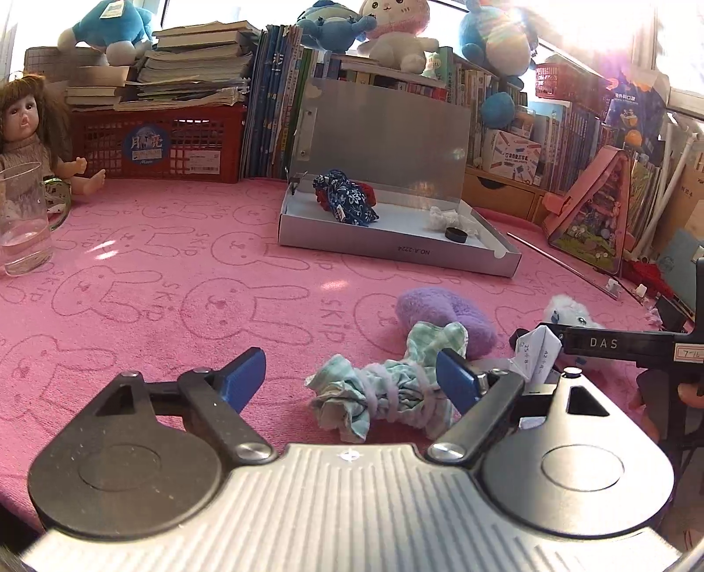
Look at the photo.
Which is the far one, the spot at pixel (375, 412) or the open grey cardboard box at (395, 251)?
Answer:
the open grey cardboard box at (395, 251)
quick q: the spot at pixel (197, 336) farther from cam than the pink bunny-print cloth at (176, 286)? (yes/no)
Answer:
no
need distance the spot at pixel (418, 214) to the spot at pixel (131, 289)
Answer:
~443 millimetres
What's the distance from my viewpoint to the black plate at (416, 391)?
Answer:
I can't tell, because I don't see any black plate.
